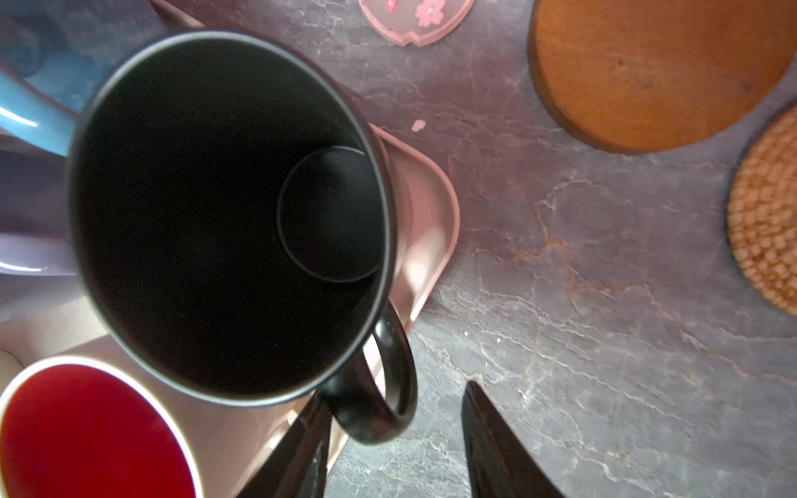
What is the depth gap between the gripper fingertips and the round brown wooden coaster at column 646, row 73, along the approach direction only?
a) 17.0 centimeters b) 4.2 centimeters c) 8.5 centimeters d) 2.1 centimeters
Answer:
c) 8.5 centimeters
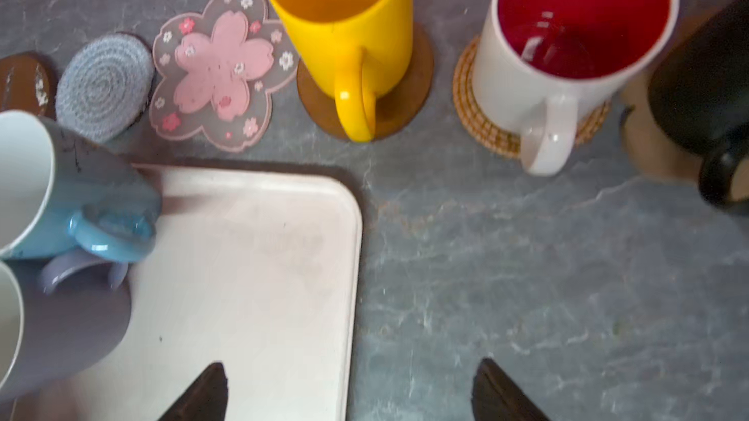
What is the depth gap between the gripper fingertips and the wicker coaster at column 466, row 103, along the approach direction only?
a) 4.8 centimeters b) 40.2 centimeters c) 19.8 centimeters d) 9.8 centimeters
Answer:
c) 19.8 centimeters
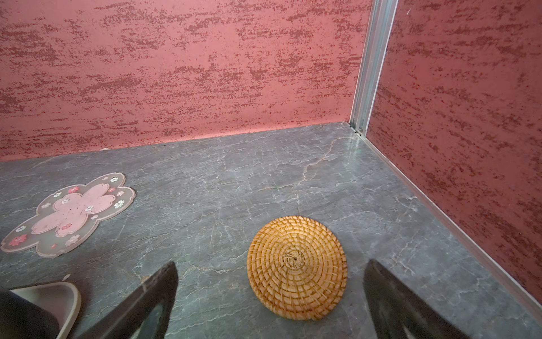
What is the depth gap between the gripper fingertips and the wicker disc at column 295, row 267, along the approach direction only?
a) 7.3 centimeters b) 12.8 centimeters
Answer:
a) 7.3 centimeters
